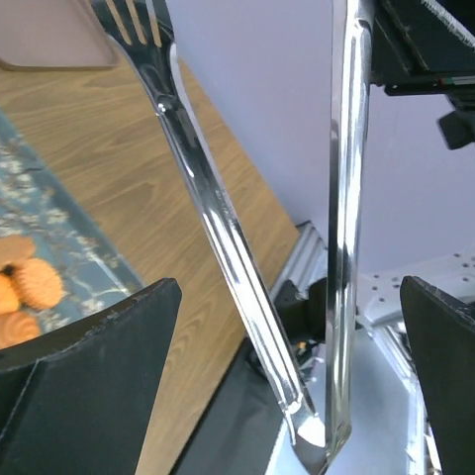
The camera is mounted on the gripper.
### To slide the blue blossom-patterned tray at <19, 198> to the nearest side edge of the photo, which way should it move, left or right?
Left

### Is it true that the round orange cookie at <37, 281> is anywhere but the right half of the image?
Yes

